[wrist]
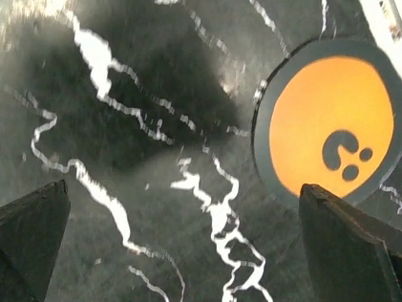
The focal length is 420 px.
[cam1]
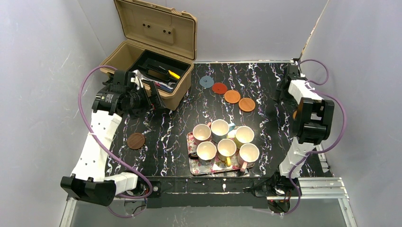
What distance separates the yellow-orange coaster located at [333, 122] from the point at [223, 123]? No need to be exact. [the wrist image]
0.05 m

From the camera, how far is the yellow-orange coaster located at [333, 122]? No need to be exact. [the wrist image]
0.20 m

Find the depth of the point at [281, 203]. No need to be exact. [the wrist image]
0.21 m

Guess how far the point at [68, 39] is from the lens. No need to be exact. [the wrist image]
0.16 m

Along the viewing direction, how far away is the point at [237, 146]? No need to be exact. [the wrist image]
0.20 m

